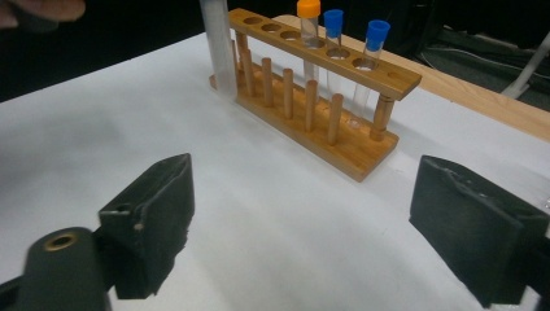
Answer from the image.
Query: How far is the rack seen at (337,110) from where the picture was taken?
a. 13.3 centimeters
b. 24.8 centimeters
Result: b
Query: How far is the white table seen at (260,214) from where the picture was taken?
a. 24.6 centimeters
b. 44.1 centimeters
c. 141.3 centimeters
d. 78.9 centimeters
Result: a
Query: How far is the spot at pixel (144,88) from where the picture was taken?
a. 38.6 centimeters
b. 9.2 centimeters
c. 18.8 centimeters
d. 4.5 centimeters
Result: a
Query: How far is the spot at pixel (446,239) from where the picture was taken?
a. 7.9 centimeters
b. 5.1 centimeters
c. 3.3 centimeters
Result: a
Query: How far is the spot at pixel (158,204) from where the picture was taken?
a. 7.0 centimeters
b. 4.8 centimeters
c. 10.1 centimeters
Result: a
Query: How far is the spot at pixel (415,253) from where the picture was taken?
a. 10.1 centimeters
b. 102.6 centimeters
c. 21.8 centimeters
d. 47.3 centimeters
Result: c
